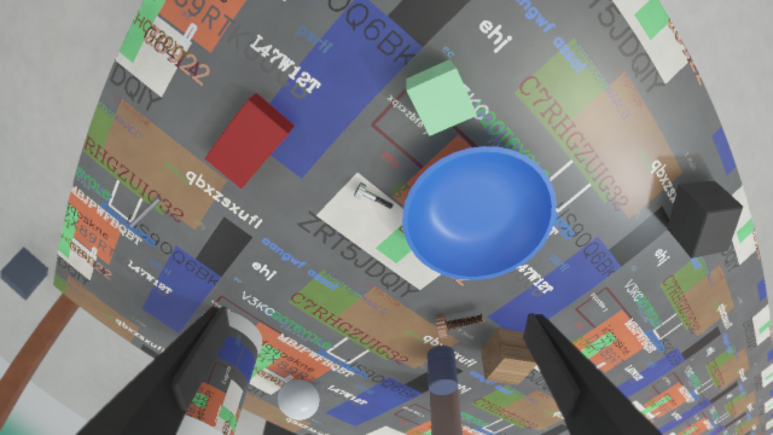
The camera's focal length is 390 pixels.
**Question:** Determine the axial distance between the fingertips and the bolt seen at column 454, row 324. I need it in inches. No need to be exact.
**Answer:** approx. 6 inches

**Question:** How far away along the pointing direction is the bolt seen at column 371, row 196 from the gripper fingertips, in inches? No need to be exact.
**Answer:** approx. 5 inches

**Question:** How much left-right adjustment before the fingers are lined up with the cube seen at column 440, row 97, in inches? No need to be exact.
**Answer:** right: 1 inch

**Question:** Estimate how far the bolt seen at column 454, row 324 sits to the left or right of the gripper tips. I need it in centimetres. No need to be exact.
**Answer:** right: 6 centimetres

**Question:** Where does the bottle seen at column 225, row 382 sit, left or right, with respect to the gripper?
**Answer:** left

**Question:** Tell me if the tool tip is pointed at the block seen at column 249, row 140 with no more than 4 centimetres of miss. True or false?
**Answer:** false

